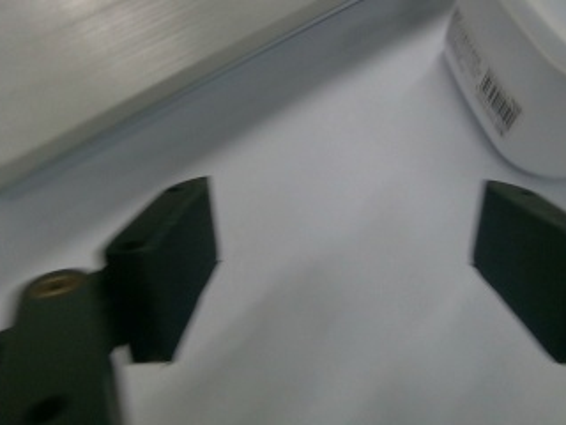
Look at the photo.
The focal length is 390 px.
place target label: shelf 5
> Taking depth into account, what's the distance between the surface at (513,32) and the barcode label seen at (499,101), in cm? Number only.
2.9
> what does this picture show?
it's a blurry view of dark gripper fingers over a pale surface, with a white barcoded object and part of a grey object near the top.
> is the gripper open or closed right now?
it's open, with its two fingers apart and nothing between them.
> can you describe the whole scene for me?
two dark gripper fingers reach in from the left and right over a plain, pale surface. a white rounded object with a barcode label sits at the top right, and a greyish flat-looking object with a straight edge fills the top left corner. the picture is a bit blurry.
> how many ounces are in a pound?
16 ounces
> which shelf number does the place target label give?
it gives shelf 5.
